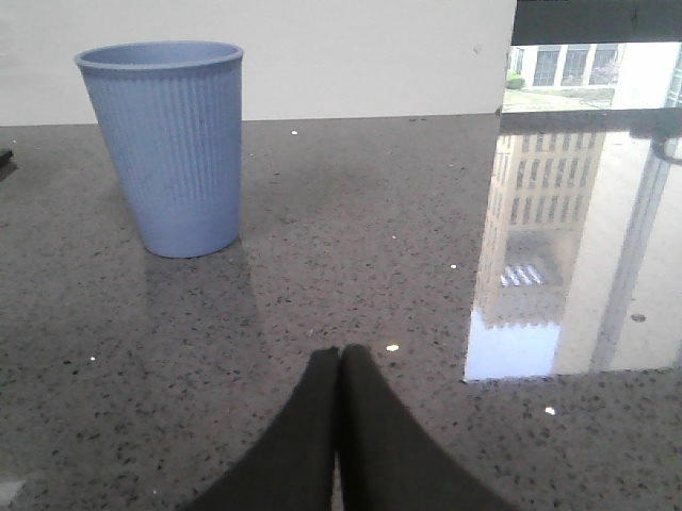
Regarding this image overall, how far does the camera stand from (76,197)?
0.380m

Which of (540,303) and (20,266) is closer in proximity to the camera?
(540,303)

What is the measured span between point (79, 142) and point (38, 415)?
1.180 feet

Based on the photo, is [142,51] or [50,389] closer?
[50,389]

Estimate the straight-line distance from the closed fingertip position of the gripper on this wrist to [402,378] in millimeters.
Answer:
101

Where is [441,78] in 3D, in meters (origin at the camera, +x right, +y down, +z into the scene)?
(0.104, -0.180, 0.566)

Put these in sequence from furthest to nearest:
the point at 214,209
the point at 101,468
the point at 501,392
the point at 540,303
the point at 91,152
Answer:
the point at 91,152 → the point at 214,209 → the point at 540,303 → the point at 501,392 → the point at 101,468

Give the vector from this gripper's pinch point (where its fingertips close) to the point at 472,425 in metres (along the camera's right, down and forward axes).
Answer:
(0.046, 0.034, 0.074)

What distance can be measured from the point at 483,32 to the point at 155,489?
1.717ft

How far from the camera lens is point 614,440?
18.4 cm

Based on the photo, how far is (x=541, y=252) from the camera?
0.998 ft

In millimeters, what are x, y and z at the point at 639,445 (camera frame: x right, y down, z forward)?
(102, 70, 182)

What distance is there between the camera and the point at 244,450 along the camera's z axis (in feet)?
0.596

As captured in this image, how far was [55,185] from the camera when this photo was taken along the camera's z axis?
40.0 centimetres

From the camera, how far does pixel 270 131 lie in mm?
516

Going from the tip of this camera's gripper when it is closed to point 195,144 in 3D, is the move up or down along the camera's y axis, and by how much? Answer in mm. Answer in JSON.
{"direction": "up", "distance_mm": 82}

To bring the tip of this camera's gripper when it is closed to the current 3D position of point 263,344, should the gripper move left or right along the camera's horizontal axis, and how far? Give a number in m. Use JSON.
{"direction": "left", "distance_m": 0.037}

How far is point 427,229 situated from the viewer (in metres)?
0.332

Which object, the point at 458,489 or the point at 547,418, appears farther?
the point at 547,418

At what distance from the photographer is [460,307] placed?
0.256 m

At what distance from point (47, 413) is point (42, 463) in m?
0.024

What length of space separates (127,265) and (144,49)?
12.3 cm

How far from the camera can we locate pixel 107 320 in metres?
0.248

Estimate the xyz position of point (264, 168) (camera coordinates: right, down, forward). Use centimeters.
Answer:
(-6.7, -6.3, 43.3)

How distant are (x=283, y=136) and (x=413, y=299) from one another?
289 millimetres

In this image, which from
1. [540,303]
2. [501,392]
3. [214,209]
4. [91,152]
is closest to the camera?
[501,392]

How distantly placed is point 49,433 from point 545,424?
17.9 centimetres
